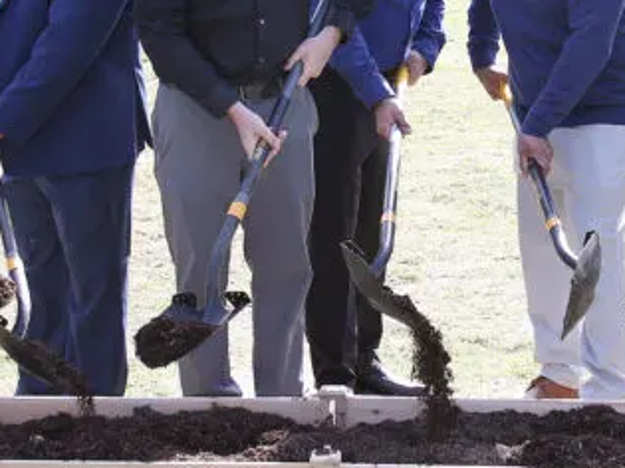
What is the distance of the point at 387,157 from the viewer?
6137mm

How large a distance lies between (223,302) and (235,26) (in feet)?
2.65

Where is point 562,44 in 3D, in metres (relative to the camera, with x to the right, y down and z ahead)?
(0.78, -0.59, 5.50)

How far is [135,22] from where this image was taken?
5105 millimetres

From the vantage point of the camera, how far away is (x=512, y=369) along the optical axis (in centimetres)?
644

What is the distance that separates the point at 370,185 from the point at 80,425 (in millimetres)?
1706

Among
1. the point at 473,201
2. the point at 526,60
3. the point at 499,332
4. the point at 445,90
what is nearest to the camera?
the point at 526,60

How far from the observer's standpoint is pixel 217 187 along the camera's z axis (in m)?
5.30

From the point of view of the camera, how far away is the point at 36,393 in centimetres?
555

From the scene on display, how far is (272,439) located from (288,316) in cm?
73

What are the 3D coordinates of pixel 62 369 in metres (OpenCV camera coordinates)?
(-0.69, 0.37, 4.95)

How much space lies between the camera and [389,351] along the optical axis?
6.73 meters

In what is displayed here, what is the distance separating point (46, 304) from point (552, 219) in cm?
160

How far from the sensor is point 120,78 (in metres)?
5.35

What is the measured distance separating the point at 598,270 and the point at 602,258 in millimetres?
325

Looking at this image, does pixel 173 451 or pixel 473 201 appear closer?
pixel 173 451

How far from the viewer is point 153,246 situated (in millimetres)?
8288

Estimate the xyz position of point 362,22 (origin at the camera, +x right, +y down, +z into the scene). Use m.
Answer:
(0.16, -0.68, 5.71)

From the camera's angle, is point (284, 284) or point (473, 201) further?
point (473, 201)

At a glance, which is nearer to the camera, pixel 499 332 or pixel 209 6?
pixel 209 6

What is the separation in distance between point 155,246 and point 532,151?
3138mm

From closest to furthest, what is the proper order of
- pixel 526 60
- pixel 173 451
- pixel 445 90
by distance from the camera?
pixel 173 451 → pixel 526 60 → pixel 445 90

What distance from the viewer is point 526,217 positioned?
227 inches
